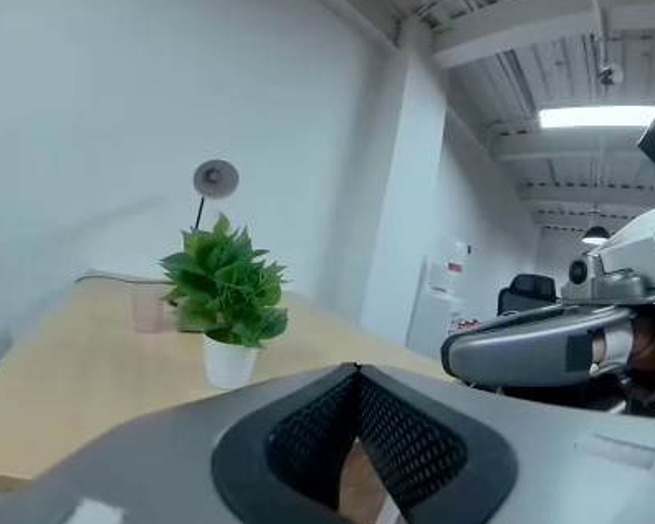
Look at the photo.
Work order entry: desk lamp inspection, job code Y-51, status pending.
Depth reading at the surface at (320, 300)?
4.8ft
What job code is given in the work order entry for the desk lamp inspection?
The job code given is Y-51.
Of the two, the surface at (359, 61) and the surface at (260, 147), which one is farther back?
the surface at (359, 61)
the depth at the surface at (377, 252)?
4.6ft
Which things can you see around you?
I can see a leafy plant in a white pot, a lamp, a pinkish see-through cup, a wooden table, a ceiling light and some grey and white robotic-looking equipment.
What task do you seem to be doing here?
Probably approaching items on a table
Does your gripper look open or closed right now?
I can't tell for sure, as the dark fingers meet at their far ends but a gap shows between them nearer the camera.
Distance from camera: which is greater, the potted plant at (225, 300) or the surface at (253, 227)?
the surface at (253, 227)
